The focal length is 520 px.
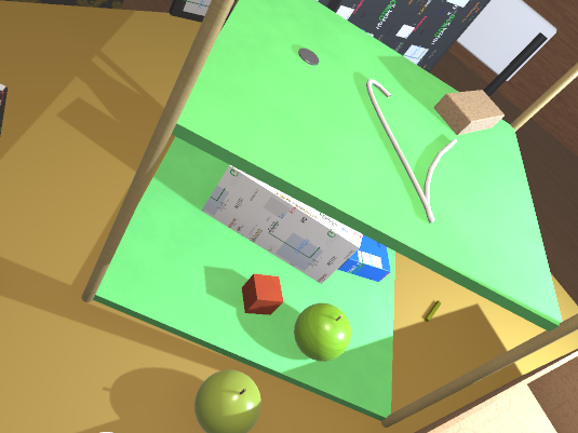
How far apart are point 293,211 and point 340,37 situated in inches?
7.95

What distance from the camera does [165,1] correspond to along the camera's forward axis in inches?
84.53

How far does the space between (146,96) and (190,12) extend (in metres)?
0.13

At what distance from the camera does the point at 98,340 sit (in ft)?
1.68

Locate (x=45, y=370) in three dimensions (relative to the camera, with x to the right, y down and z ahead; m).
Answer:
(-0.220, 0.140, 0.474)

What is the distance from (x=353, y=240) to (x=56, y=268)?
0.33m

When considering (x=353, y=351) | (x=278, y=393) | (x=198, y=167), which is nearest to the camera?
(x=278, y=393)

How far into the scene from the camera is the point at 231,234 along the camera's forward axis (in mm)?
661

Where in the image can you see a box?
(468, 111)

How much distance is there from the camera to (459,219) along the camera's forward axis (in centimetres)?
46.7

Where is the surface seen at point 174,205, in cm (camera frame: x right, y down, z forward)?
(-14.1, -1.3, 64.5)

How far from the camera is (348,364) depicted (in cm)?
62.9

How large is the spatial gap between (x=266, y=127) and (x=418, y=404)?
1.172 feet

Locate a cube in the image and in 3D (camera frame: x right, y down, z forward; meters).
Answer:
(261,294), at (-0.030, 0.088, 0.586)

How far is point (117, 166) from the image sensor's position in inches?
25.66

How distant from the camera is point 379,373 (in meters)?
0.64

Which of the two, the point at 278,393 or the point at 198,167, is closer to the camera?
the point at 278,393

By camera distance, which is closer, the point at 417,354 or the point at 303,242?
the point at 303,242

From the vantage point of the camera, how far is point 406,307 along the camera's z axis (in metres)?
0.76
